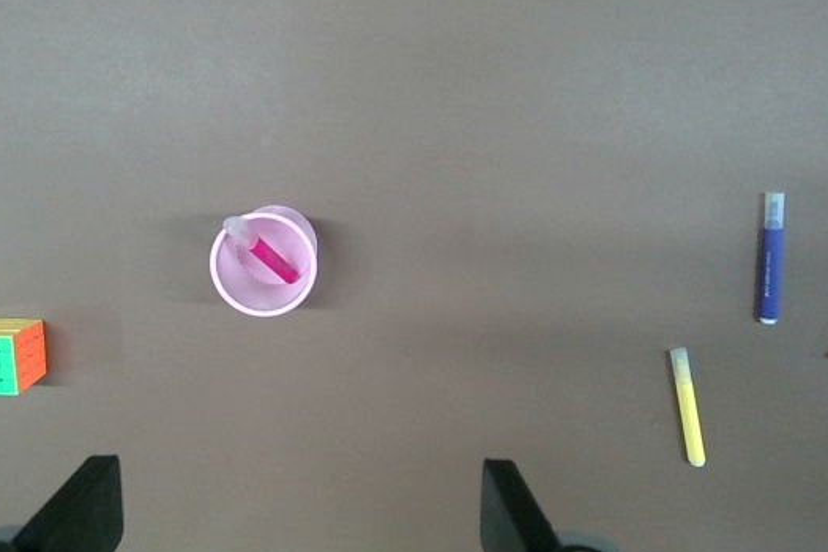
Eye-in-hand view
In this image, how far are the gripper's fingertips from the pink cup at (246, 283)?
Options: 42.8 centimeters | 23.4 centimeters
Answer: 42.8 centimeters
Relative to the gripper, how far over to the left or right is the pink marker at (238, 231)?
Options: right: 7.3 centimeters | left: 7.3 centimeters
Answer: left: 7.3 centimeters
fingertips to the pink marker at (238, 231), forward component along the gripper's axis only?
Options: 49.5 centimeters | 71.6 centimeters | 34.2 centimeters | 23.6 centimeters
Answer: 34.2 centimeters
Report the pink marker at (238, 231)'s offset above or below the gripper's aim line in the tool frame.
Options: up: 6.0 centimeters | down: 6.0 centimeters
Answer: up: 6.0 centimeters
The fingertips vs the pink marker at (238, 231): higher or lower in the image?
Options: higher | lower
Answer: lower
